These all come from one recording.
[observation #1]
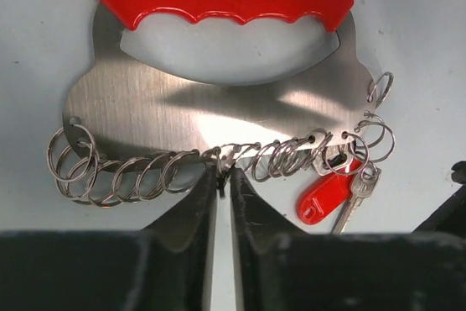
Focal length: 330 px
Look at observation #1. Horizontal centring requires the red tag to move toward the left.
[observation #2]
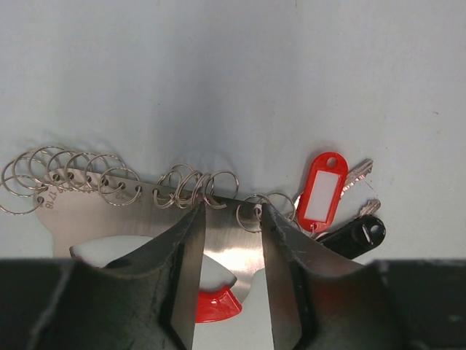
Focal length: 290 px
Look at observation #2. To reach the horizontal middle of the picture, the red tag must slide left.
